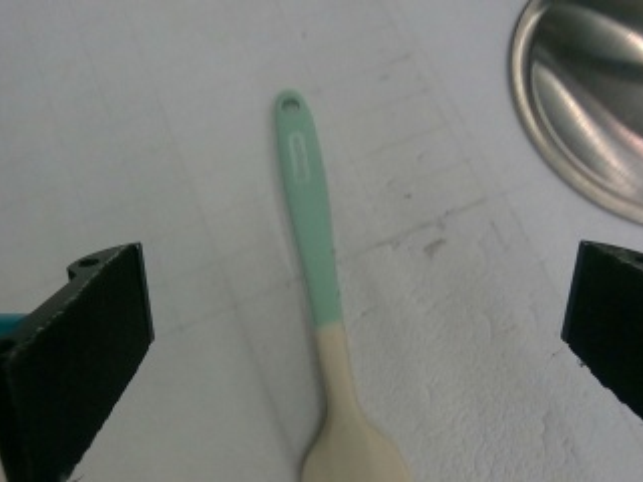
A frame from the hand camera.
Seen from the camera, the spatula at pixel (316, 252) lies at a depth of 19 cm.
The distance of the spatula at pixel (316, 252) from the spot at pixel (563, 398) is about 12 cm.
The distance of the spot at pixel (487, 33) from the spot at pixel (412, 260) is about 12 cm.
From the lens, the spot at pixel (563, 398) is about 18 cm away.
